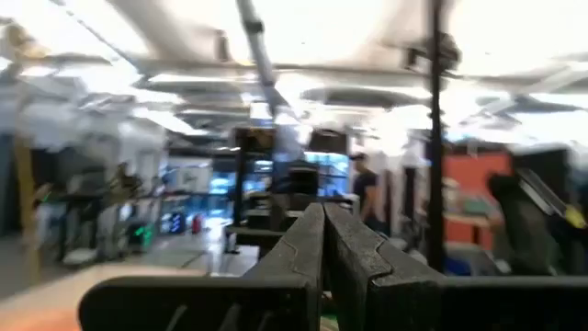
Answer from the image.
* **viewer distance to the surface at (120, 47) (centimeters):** 362
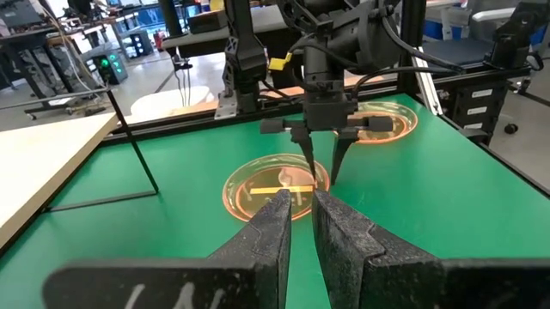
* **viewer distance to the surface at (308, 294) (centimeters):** 28
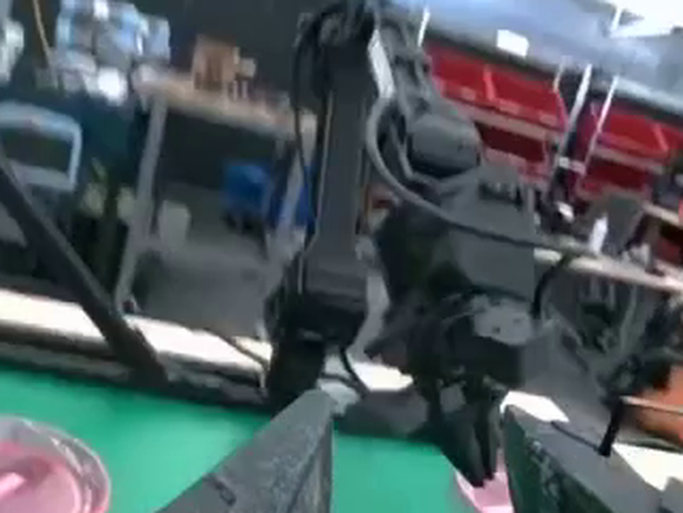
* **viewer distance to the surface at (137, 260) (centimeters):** 274
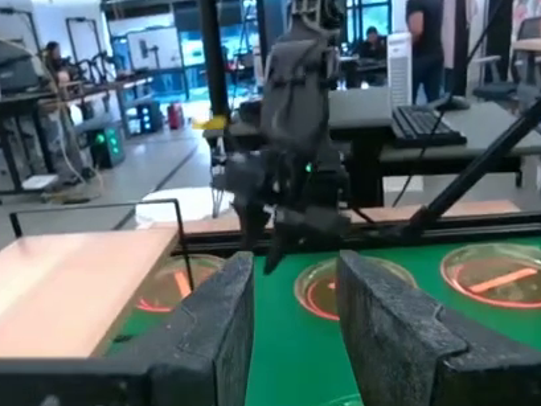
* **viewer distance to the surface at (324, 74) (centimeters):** 44
